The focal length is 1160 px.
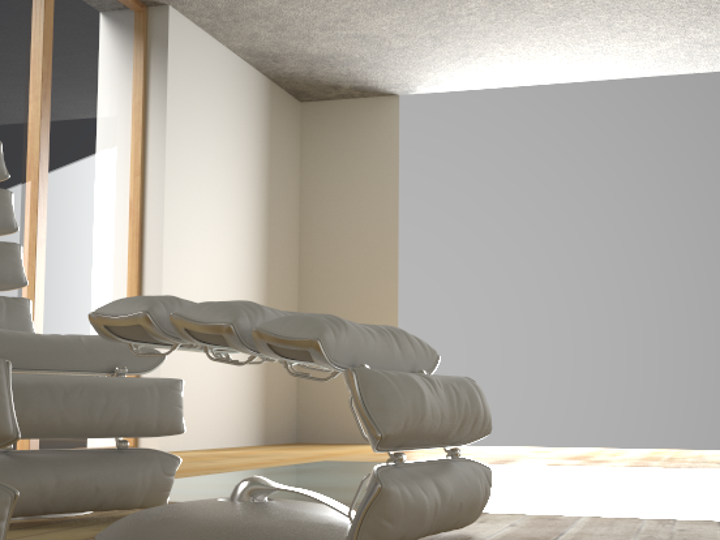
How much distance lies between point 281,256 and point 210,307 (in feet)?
19.8

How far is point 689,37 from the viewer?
22.6 ft

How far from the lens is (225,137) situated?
709cm

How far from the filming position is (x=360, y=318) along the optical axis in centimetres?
809

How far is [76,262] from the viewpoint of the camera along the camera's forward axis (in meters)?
5.68

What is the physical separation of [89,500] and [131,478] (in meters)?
0.10

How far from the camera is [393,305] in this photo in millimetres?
8024

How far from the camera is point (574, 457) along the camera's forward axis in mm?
5987

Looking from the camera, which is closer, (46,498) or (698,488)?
(46,498)

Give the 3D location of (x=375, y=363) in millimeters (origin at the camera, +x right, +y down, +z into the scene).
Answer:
(26, 163, 2016)

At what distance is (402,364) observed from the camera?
2.13 metres

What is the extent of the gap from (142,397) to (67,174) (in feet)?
11.2

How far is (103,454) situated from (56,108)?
3453 mm

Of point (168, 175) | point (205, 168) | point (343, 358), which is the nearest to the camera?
point (343, 358)

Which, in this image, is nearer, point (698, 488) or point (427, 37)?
point (698, 488)

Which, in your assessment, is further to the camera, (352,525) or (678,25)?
(678,25)

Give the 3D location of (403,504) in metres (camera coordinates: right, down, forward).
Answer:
(0.07, 0.36, 1.79)

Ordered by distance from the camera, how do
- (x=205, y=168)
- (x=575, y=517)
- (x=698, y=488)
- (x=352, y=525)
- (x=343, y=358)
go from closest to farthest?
1. (x=352, y=525)
2. (x=343, y=358)
3. (x=575, y=517)
4. (x=698, y=488)
5. (x=205, y=168)

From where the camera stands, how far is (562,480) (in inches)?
154

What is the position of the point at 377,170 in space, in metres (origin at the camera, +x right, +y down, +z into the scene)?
(0.12, -0.70, 8.18)

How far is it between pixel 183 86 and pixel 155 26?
0.36 meters

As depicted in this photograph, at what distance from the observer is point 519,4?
20.9 ft

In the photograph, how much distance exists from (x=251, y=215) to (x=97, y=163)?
1.68 metres
